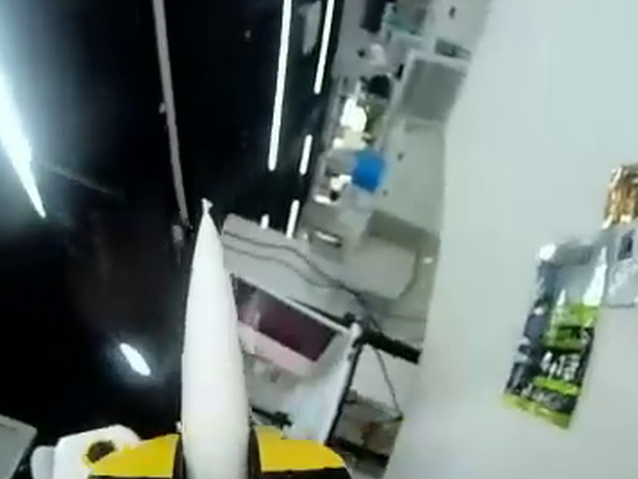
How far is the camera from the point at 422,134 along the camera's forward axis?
95.21 inches

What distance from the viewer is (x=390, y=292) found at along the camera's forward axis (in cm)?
390.5

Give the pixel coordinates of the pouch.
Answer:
(554, 326)

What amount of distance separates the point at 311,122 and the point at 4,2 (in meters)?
4.73

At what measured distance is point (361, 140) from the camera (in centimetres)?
544.1

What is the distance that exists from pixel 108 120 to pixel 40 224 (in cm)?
97.6

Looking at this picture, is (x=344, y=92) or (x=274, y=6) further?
(x=344, y=92)

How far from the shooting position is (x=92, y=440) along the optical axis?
183mm

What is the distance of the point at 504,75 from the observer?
0.65 metres

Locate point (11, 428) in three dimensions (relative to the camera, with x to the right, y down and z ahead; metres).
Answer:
(-2.093, 1.349, 1.770)

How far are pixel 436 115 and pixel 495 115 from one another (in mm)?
1418

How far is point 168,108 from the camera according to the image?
9.956 feet

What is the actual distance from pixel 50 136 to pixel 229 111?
2.47 meters

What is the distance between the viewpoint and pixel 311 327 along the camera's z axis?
67.4 cm

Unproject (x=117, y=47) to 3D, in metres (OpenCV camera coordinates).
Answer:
(-1.391, -1.492, 2.282)

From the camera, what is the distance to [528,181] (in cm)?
45.9

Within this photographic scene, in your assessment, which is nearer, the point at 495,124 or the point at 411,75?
the point at 495,124

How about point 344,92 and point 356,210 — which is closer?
point 356,210
